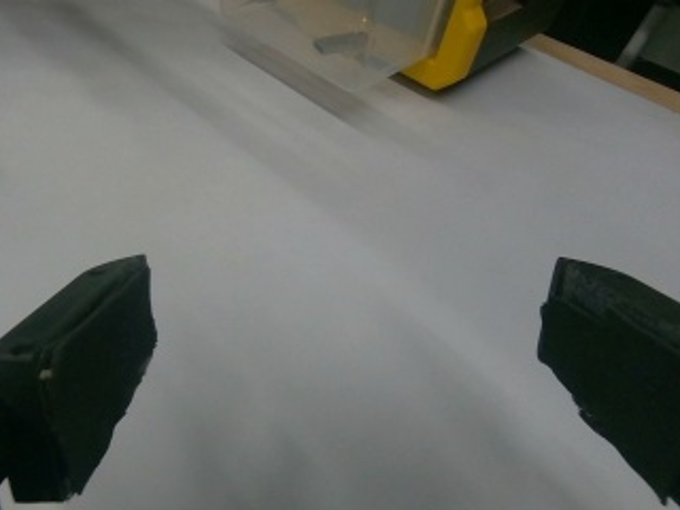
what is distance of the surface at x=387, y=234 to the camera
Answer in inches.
Around 8.5 in.
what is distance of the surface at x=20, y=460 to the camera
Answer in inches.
Around 2.4 in.
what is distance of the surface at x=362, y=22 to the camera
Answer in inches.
Around 8.8 in.
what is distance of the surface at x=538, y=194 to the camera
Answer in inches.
Around 10.2 in.
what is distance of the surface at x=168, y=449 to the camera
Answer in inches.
Around 5.4 in.
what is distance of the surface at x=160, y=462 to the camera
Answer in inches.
Around 5.3 in.
